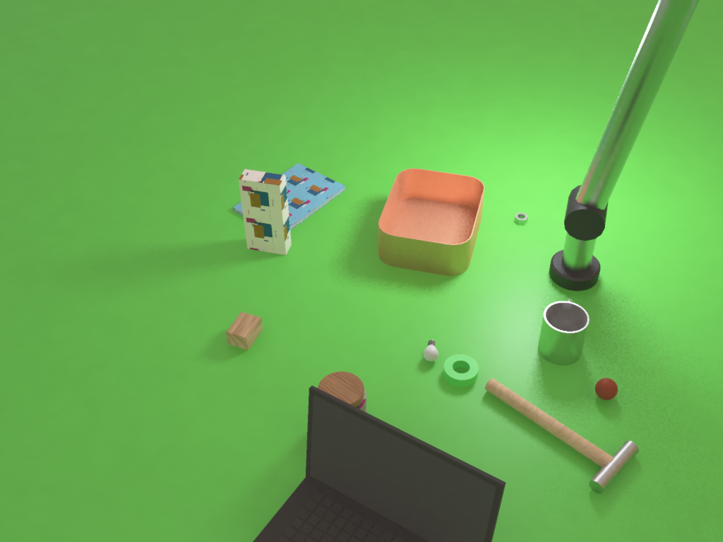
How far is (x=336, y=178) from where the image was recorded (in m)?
2.092

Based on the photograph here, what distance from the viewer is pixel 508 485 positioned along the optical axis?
4.758ft

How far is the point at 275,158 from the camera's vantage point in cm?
215.6

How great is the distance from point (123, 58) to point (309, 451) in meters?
1.560

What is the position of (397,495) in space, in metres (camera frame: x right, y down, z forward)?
(0.055, 0.344, 1.344)

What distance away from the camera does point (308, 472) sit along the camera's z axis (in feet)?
4.741

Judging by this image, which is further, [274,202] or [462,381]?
[274,202]

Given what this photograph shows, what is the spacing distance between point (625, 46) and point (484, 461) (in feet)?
5.104

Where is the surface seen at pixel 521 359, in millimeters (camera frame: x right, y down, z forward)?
(302, 167, 1657)

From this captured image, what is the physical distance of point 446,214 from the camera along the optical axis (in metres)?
1.980

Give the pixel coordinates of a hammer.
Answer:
(570,437)

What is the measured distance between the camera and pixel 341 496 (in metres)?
1.425

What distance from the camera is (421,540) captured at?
136.3 centimetres

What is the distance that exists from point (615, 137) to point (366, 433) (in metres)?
0.700

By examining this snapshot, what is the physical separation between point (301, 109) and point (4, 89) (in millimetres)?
832

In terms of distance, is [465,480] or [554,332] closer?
[465,480]

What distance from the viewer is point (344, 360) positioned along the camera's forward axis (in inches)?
65.37
